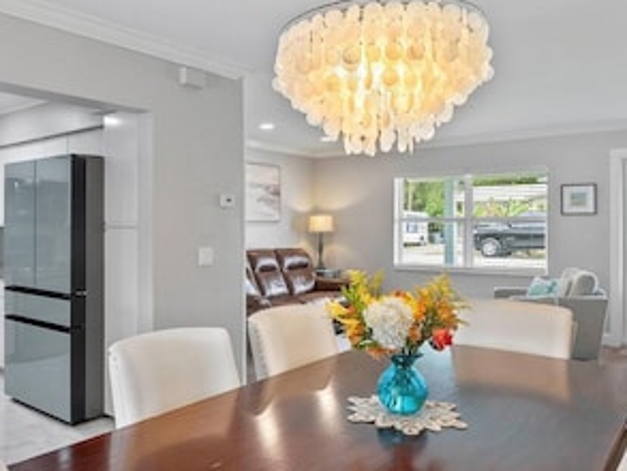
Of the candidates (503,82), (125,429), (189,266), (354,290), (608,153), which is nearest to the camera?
(125,429)

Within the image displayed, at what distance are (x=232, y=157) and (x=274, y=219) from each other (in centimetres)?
380

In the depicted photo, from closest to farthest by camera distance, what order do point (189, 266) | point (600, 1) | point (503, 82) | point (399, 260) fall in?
point (600, 1)
point (189, 266)
point (503, 82)
point (399, 260)

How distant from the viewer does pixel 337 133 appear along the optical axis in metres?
2.28

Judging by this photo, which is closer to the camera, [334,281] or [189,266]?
[189,266]

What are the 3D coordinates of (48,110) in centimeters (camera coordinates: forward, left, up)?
(457, 213, 100)

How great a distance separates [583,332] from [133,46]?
12.6 feet

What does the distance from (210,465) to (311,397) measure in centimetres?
66

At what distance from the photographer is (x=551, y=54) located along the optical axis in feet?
13.6

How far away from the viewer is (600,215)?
6.86 m

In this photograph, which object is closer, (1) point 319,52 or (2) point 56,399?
(1) point 319,52

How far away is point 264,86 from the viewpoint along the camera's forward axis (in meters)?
4.69

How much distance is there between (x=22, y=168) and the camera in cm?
425

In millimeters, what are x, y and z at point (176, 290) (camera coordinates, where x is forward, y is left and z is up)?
(3729, 877, -342)

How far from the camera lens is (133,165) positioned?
3665 mm

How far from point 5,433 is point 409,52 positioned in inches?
131

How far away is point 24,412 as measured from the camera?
4.05 metres

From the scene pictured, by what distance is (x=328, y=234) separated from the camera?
8554mm

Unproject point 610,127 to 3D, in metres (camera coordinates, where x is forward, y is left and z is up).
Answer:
(6.77, -2.98, 1.12)

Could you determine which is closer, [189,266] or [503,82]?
[189,266]

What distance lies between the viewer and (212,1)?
2.94m

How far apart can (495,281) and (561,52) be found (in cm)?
374

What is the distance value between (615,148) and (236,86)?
173 inches
